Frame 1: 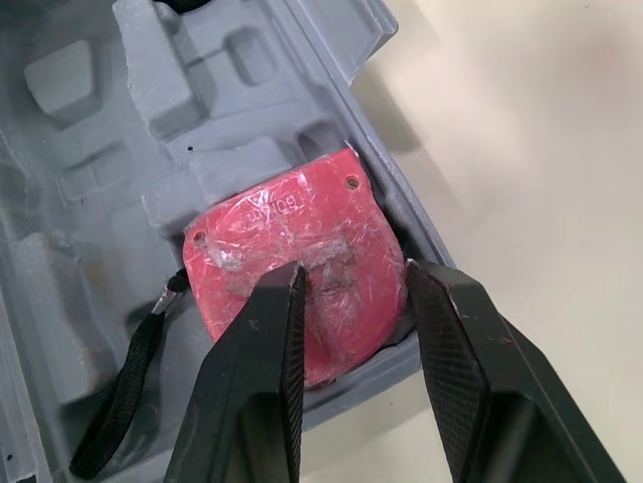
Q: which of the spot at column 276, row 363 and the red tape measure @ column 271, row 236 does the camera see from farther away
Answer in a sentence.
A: The red tape measure @ column 271, row 236, it's more distant.
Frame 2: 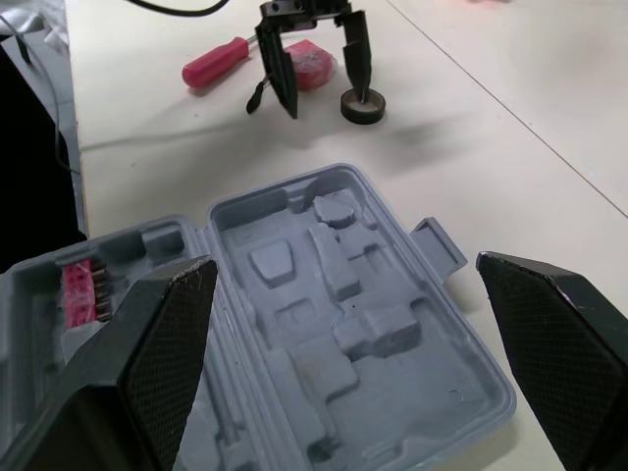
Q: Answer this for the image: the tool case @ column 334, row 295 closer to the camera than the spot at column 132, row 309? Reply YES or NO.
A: NO.
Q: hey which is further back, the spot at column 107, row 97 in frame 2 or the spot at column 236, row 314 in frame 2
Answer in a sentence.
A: It's the spot at column 107, row 97 in frame 2.
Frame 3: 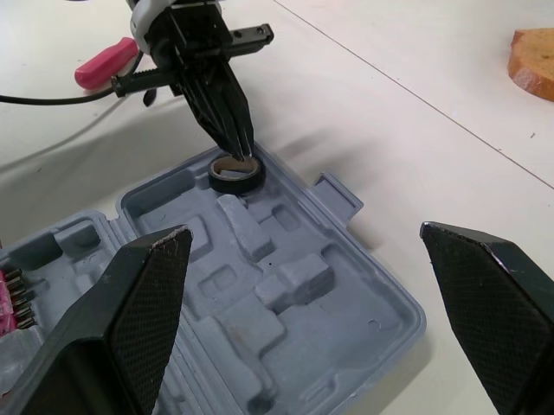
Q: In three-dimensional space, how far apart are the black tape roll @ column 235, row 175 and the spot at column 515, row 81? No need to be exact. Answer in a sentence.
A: I'd say 0.33 meters.
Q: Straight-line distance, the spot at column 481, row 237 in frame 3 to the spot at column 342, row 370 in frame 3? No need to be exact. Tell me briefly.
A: Looks like 0.14 meters.
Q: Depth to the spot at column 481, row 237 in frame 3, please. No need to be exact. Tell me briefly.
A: Approximately 0.08 meters.
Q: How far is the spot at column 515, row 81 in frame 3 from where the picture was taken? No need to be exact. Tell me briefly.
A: Depth: 0.36 meters.
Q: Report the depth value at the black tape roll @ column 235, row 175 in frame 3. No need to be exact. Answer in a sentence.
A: It's about 0.27 meters away.
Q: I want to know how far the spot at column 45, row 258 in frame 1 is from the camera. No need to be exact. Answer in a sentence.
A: The camera is 0.12 meters from the spot at column 45, row 258 in frame 1.
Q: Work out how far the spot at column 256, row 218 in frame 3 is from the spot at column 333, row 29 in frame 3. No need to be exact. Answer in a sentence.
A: I get 0.31 meters.
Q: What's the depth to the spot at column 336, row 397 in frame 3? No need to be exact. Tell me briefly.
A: Somewhere near 0.18 meters.
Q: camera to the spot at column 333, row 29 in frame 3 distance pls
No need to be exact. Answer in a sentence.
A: It's about 0.43 meters away.
